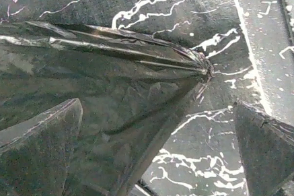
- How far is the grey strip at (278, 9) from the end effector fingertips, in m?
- I estimate 0.19 m.
